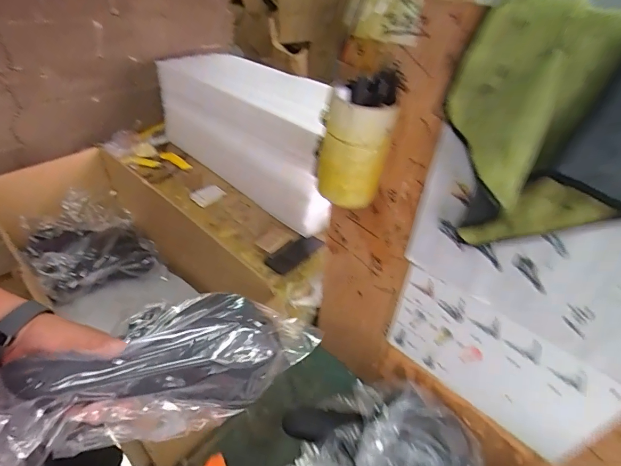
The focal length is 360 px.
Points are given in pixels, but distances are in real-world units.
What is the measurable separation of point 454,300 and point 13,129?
1.332 metres

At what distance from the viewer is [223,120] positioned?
3.561 ft

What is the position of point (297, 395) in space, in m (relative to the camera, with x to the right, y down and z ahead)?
(-0.027, 0.335, 0.739)

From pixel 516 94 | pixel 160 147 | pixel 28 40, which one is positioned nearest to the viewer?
pixel 516 94

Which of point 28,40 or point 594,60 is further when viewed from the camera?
point 28,40

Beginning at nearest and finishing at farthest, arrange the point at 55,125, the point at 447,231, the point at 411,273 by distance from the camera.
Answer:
the point at 447,231 → the point at 411,273 → the point at 55,125

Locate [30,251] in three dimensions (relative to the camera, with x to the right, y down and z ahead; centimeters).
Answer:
(-74.5, 5.0, 95.6)

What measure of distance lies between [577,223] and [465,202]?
11.1 cm

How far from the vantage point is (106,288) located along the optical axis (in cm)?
100.3

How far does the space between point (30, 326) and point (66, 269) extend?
2.076 feet

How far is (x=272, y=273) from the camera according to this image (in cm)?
89.0

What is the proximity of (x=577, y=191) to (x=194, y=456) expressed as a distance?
2.357 ft

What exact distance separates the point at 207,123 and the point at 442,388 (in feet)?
3.230

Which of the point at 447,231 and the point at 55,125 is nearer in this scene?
the point at 447,231

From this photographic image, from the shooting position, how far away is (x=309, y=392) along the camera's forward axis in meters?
0.743

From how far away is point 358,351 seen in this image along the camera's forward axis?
0.735 meters

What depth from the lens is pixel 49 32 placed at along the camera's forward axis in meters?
1.072

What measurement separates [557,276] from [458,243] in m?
0.110

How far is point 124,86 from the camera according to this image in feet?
4.078

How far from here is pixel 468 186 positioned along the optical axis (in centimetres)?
41.8

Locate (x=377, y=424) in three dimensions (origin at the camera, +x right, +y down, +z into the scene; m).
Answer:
(0.104, 0.297, 0.557)

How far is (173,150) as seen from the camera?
1346 millimetres

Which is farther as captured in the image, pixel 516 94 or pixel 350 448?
pixel 350 448
